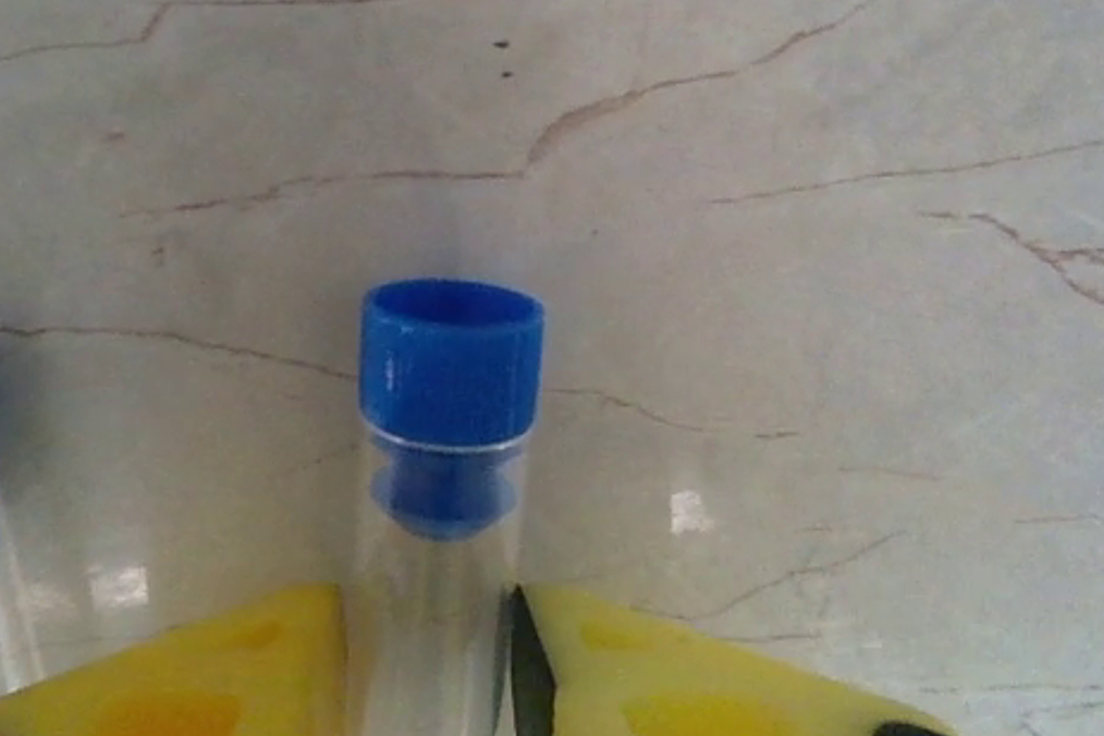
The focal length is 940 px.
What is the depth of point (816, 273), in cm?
8.8
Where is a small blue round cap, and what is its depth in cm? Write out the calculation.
Position in the image: (452, 347)
Edges: (361, 358), (538, 369)
Span in the image = √((538 - 361)² + (369 - 358)²) = 177 px
Physical span ≈ 1.5 cm
Depth = focal length · physical span / span in the image = 940 · 1.5 / 177 = 8.0 cm
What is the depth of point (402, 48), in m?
0.081
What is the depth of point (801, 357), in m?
0.090
